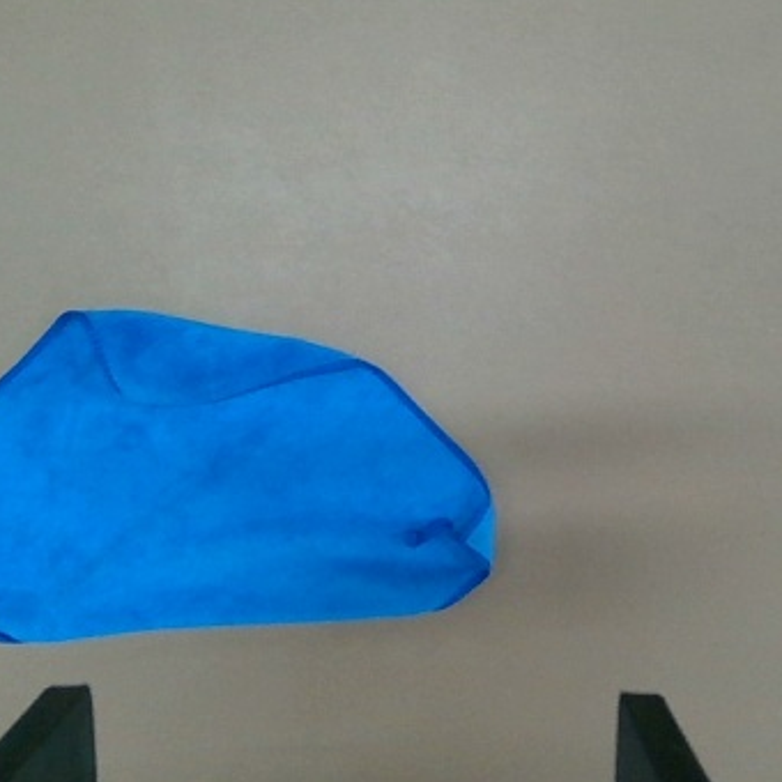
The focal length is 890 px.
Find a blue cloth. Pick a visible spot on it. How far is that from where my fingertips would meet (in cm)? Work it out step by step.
Where the fingertips would meet: at (363, 711), depth ≈ 16.4 cm
Blue cloth: at (164, 474), depth ≈ 54.4 cm
Ahead = object depth - fingertip depth = 54.4 - 16.4 = 38.0 cm
Right of the fingertips ≈ -14.7 cm
Down from the fingertips ≈ -0.6 cm
Total distance = √(ahead² + right² + down²) = √(38.0² + (-14.7)² + (-0.6)²) = 40.7 cm
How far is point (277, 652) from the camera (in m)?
0.56
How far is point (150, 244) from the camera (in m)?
0.53
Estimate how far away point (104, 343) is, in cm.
53.4
